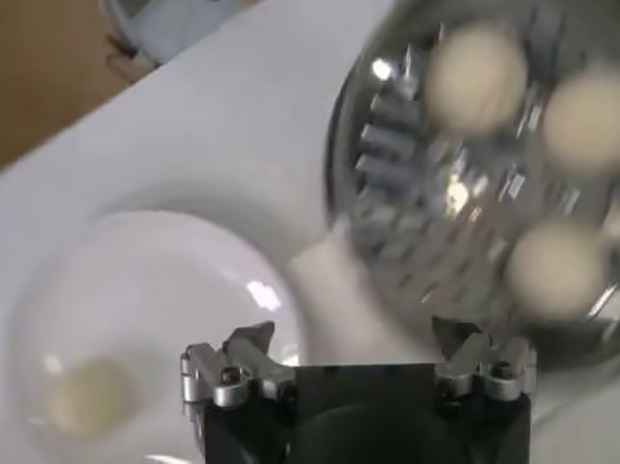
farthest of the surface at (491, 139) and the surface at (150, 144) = surface at (150, 144)
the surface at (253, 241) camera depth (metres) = 0.476
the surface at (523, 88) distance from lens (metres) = 0.291
